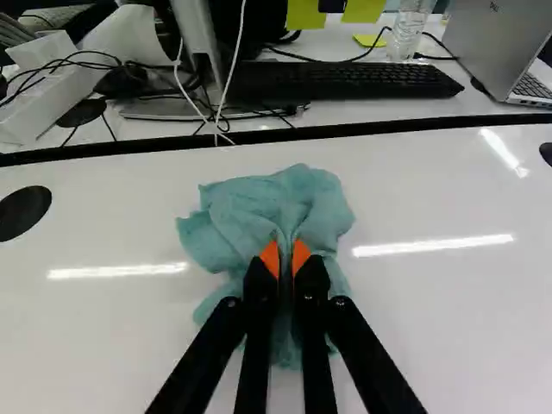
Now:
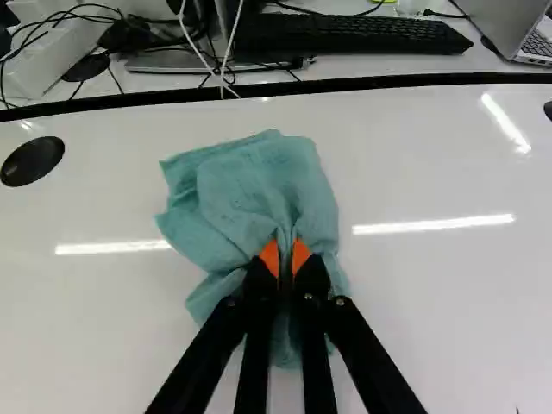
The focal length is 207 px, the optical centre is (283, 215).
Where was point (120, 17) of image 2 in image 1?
[117, 64]
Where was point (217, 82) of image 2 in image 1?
[212, 129]
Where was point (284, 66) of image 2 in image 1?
[277, 114]
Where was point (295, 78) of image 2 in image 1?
[288, 125]
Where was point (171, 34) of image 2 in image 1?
[168, 81]
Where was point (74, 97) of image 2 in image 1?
[67, 143]
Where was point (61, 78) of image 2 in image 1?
[55, 123]
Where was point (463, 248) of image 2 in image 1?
[472, 316]
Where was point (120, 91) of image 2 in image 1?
[113, 139]
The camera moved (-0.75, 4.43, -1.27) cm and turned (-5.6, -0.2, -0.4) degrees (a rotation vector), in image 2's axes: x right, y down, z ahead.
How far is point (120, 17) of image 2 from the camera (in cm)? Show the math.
Match in image 1: (117, 64)
Lens distortion: too large to triangulate
Depth: about 38.7 cm
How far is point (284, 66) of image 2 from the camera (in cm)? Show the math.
Match in image 1: (277, 114)
Lens distortion: small
Without the rotation = (277, 114) rotated by (5.6, 0.2, 0.4) degrees = (278, 88)
Shift in y = 88 - 66 = 22 px
Pixels from centre = 88 - 215 = -127 px
Depth = (focal length * move down - pixels from centre * move ahead) / shift = (207 * 4.43 - (-127) * (-1.27)) / 22 = (917.01 - 161.29) / 22 = 755.72 / 22 = 34.4 cm
